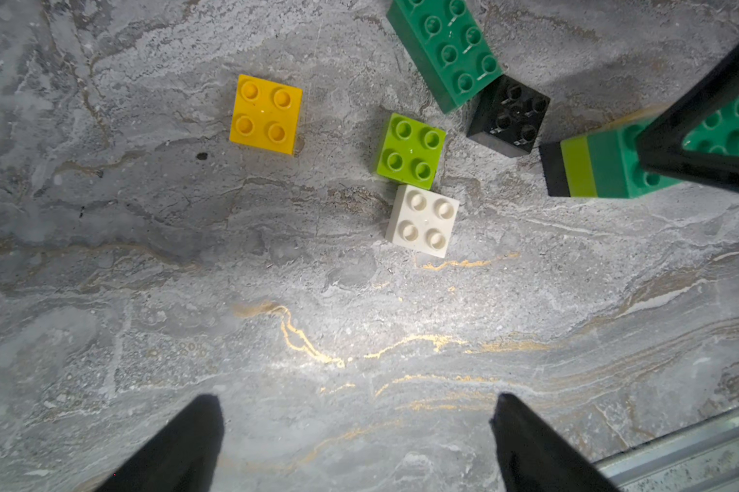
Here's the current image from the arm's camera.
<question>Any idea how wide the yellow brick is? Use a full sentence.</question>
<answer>Measured across, the yellow brick comes to 1.3 in.</answer>
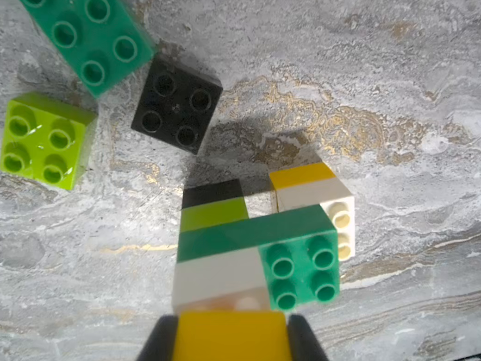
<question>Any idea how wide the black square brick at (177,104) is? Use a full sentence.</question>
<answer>Measured across, the black square brick at (177,104) comes to 1.2 in.</answer>
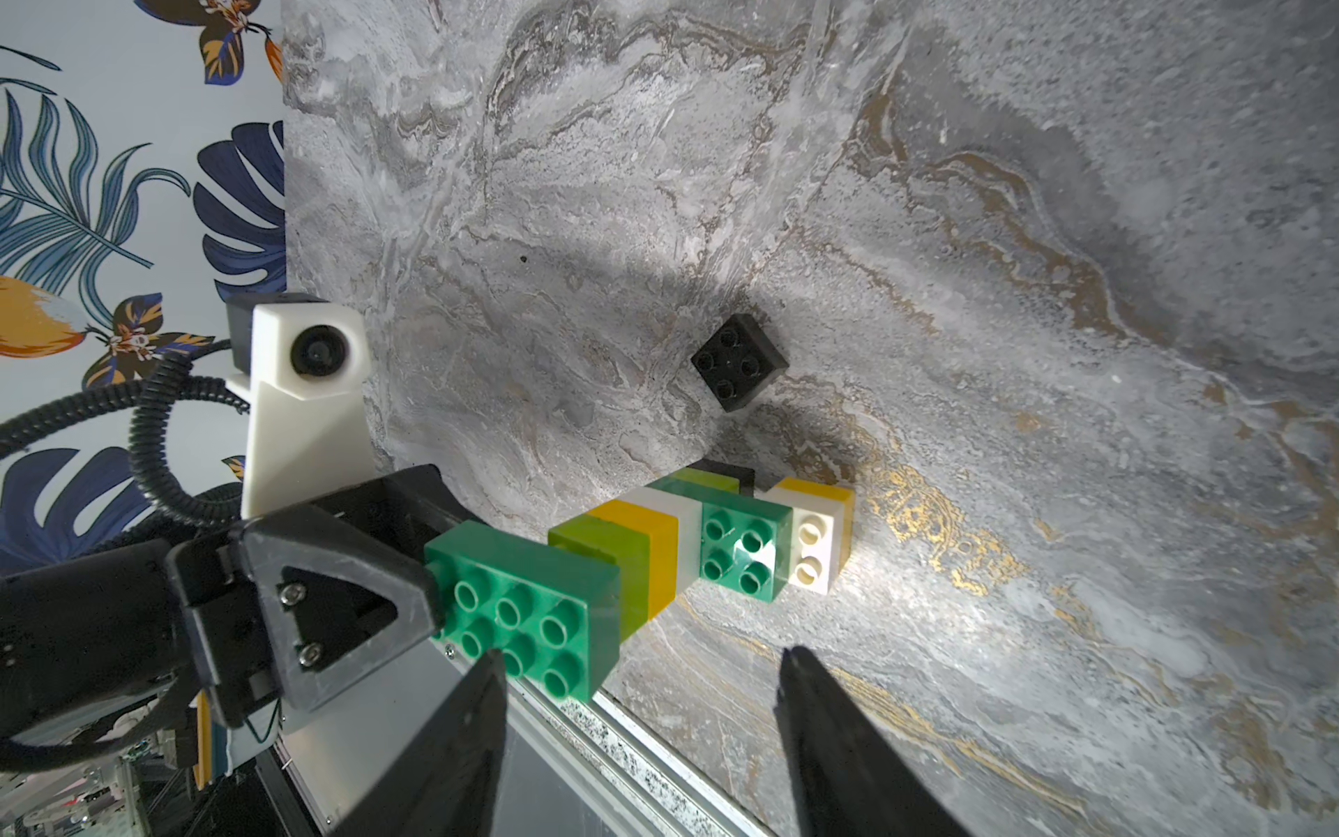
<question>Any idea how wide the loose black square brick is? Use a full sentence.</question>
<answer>Measured across, the loose black square brick comes to 1.4 in.</answer>
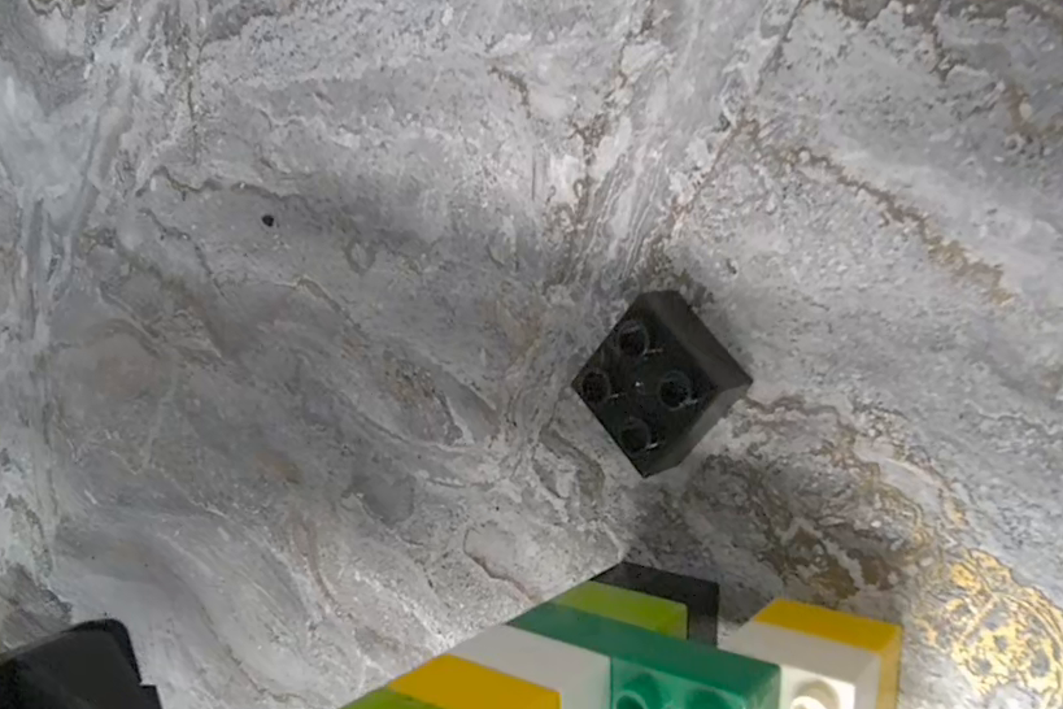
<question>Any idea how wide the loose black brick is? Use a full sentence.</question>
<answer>Measured across, the loose black brick comes to 1.4 in.</answer>
